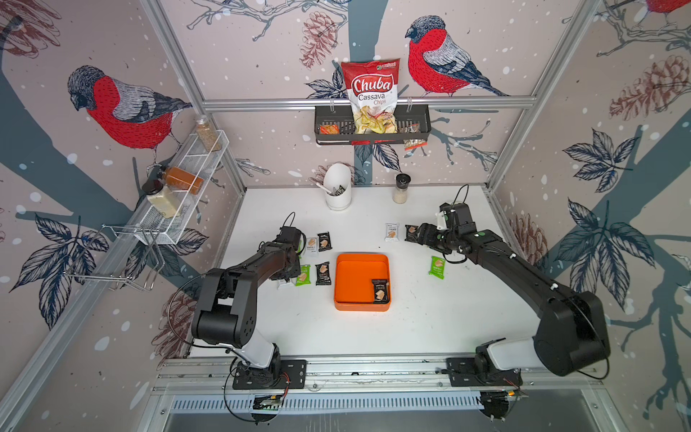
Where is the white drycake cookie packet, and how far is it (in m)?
(392, 229), 1.055 m
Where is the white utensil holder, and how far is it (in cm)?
(337, 177), 108.6 cm
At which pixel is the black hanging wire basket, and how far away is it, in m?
(333, 124), 0.954 m
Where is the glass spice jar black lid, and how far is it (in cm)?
(400, 194), 113.4 cm
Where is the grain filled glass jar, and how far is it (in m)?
(212, 143), 0.863 m
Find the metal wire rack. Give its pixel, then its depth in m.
(121, 255), 0.595 m
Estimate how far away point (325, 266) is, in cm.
94.9
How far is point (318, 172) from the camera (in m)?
1.221
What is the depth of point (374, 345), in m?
0.799
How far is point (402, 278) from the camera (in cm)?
92.9
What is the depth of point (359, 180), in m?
1.260
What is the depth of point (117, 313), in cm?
63.6
